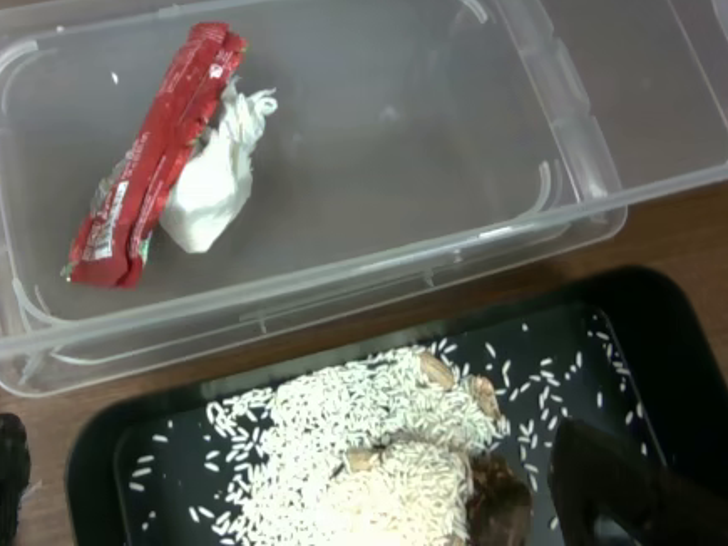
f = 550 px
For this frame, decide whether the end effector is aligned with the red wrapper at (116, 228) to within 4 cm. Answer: no
